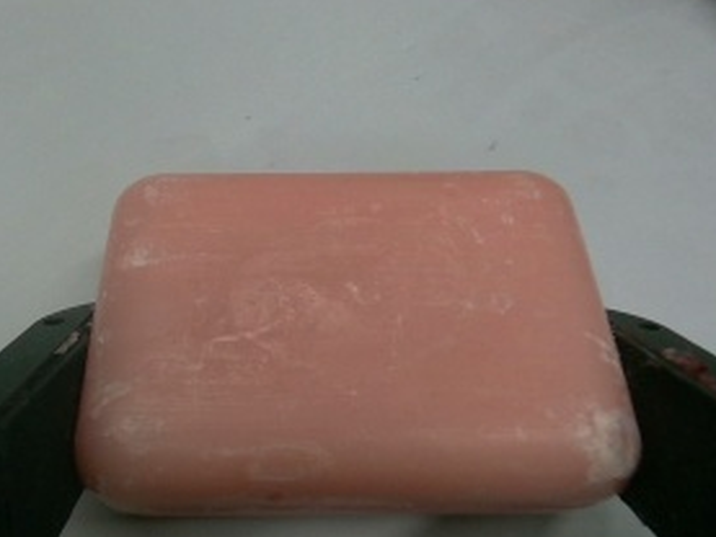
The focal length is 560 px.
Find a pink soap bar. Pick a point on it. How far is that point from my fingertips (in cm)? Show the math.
Where the fingertips would meet: at (332, 339), depth: about 11.4 cm
Pink soap bar: at (355, 360), depth: about 7.1 cm
Ahead = object depth - fingertip depth = 7.1 - 11.4 = -4.3 cm
Right of the fingertips: about -0.1 cm
Down from the fingertips: about 0.0 cm
Straight-line distance = sqrt(ahead^2 + right^2 + down^2) = sqrt((-4.3)^2 + (-0.1)^2 + 0.0^2) = 4.3 cm
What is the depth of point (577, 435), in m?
0.066
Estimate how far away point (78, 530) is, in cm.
9.4
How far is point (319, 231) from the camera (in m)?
0.081
